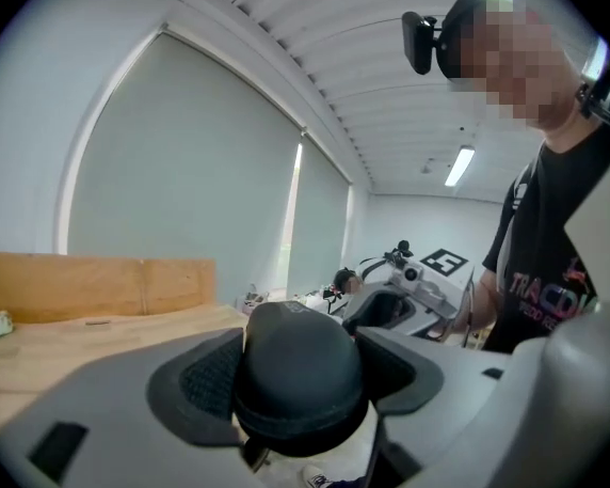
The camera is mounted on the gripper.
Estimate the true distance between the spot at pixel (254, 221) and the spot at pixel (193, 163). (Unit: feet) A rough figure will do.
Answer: approximately 2 feet
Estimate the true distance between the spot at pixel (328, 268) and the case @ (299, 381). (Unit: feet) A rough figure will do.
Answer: approximately 9 feet
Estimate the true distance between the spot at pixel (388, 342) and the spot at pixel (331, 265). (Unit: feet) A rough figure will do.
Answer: approximately 9 feet
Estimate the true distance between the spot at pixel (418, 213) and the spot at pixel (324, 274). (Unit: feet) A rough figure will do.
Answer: approximately 9 feet
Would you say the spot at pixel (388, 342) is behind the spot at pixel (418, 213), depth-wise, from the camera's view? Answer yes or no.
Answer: no
